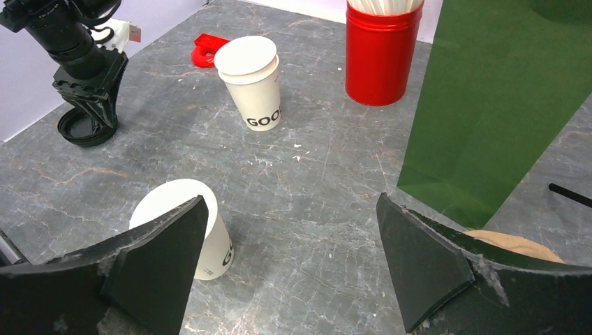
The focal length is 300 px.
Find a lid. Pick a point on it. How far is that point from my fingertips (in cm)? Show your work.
Where the fingertips would meet: at (291, 202), depth ≈ 15.0 cm
Lid: at (245, 55), depth ≈ 41.9 cm
Forward = object depth - fingertip depth = 41.9 - 15.0 = 26.9 cm
Right of the fingertips ≈ -6.7 cm
Down from the fingertips ≈ -17.4 cm
Distance = √(forward² + right² + down²) = √(26.9² + (-6.7)² + (-17.4)²) = 32.7 cm
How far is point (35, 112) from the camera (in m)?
0.657
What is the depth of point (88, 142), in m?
0.517
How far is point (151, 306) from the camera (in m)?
0.092
